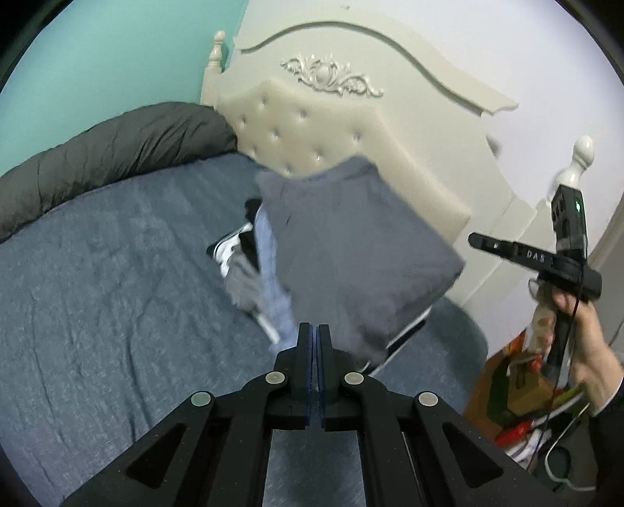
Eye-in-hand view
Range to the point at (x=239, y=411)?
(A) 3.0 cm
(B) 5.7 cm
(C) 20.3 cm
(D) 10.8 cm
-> (B)
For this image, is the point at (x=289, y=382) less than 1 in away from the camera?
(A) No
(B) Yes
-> (A)
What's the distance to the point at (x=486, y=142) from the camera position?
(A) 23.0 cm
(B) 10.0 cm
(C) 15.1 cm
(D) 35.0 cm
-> (D)
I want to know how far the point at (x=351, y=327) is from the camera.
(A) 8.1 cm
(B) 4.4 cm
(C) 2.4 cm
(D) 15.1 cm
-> (D)
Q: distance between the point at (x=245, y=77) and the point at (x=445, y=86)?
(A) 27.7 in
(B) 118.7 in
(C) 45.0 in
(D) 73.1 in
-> (A)
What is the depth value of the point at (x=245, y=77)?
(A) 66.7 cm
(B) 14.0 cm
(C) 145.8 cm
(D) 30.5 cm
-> (A)
